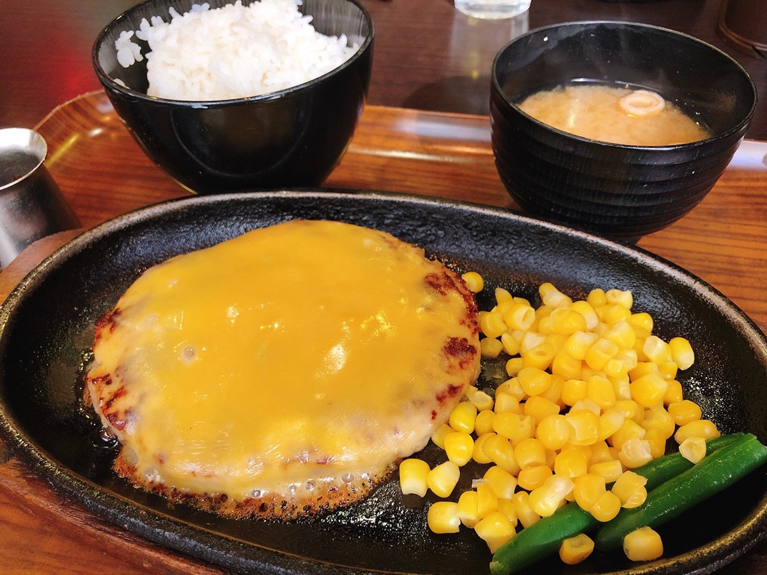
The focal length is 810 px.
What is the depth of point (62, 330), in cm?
31.3
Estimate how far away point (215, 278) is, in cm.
30.5
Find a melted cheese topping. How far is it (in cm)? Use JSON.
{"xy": [281, 361], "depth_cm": 27.8}
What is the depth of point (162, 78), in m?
0.348
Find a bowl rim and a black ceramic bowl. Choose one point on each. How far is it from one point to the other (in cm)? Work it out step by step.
Bowl rim: at (612, 144), depth ≈ 30.4 cm
Black ceramic bowl: at (605, 166), depth ≈ 31.1 cm
Offset across the image ≈ 0.7 cm
Depth offset = 31.1 − 30.4 = 0.7 cm
Distance = √(offset across the image² + depth offset²) = √(0.7² + 0.7²) = 1.0 cm
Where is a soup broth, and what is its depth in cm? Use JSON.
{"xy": [614, 115], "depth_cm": 35.2}
